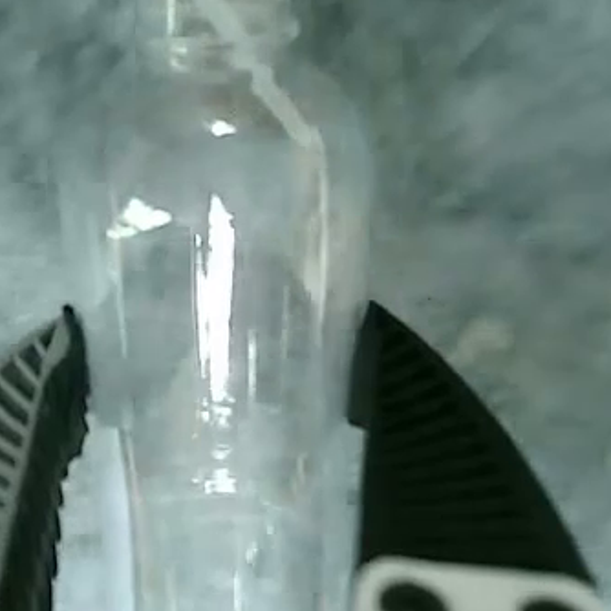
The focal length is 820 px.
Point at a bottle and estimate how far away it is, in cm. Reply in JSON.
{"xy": [216, 236], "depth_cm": 12.1}
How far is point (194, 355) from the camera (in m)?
0.128
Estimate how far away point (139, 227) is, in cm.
12.2
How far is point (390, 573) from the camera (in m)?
0.078
